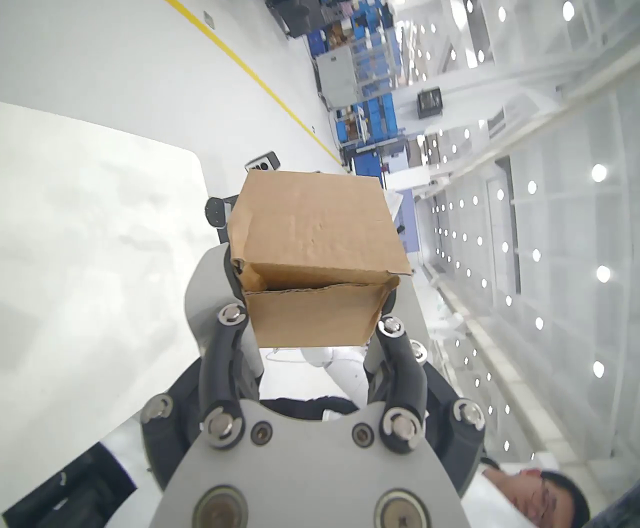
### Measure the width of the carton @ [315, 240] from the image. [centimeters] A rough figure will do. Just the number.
7

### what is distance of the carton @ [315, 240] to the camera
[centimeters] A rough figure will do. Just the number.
10

